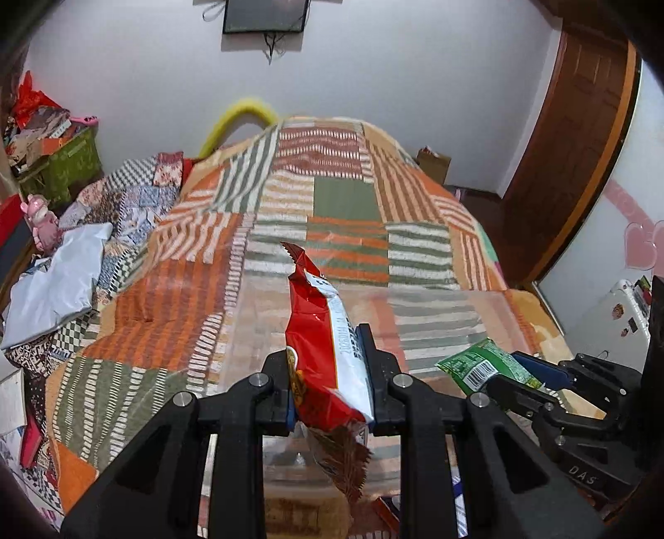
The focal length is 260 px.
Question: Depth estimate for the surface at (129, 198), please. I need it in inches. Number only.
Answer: 24.4

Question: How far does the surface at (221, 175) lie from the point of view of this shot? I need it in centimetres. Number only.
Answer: 44.7

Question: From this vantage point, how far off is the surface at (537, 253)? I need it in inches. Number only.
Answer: 58.3

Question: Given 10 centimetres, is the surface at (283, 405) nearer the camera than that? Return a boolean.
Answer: true

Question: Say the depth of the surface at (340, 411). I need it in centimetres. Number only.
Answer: 6.7

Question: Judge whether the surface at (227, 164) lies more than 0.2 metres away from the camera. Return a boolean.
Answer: true

